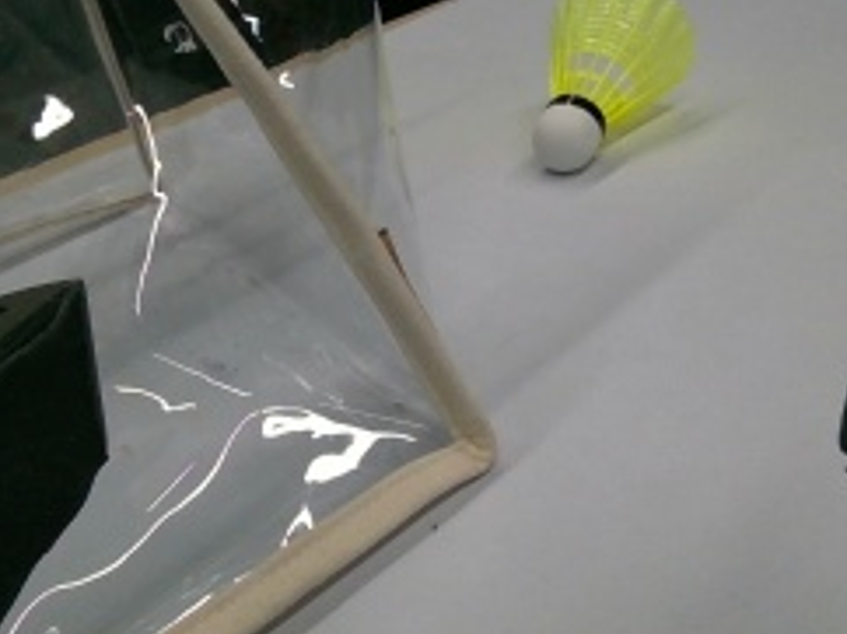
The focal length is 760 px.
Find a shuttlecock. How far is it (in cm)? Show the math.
Position in the image: (624, 29)
Opposite edges: (549, 65), (673, 86)
Span in pixels = √((673 − 549)² + (86 − 65)²) = 126 px
True span ≈ 5.5 cm
Depth = focal length × true span ÷ span in pixels = 760 × 5.5 ÷ 126 = 33.2 cm
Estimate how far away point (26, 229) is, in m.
0.342
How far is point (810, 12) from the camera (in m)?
0.427
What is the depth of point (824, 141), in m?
0.297
